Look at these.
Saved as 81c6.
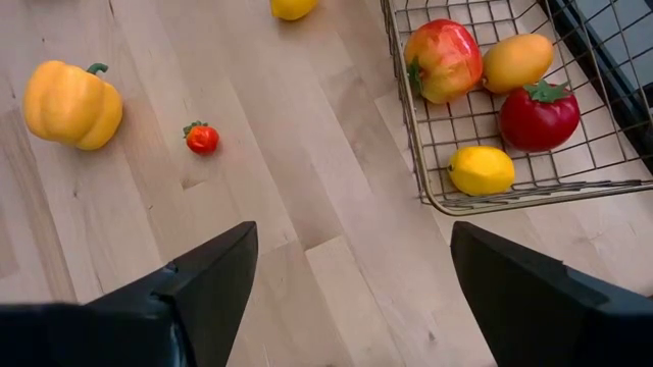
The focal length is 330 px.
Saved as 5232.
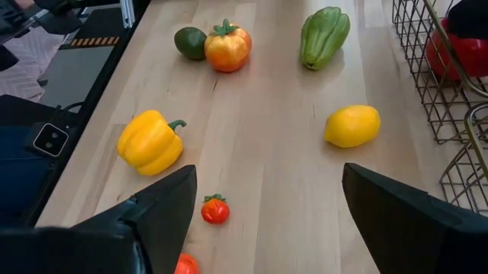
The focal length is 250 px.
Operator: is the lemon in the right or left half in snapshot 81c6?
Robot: right
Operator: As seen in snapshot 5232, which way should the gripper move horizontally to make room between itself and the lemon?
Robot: left
